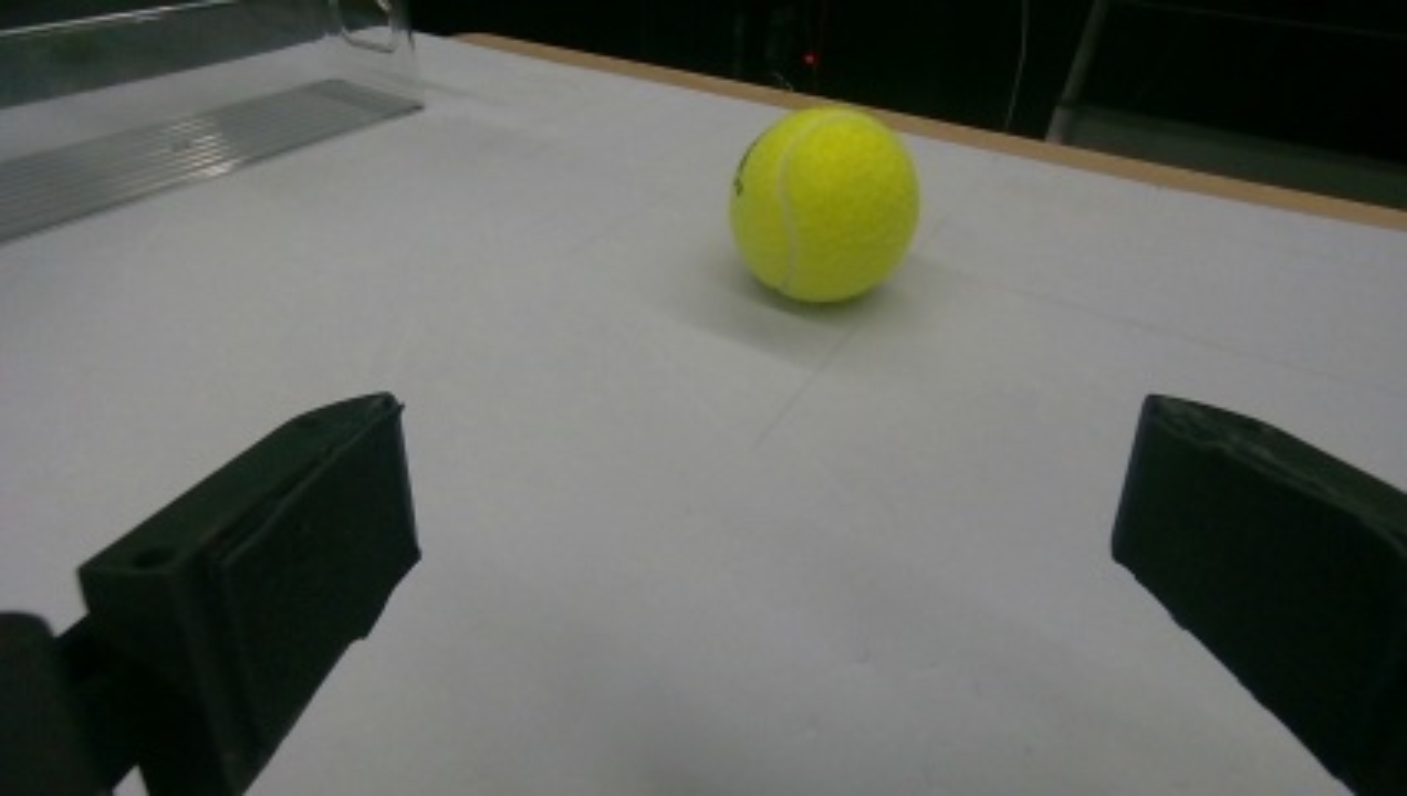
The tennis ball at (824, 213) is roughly 6.1 centimetres across.
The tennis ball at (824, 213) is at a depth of 22.5 centimetres.
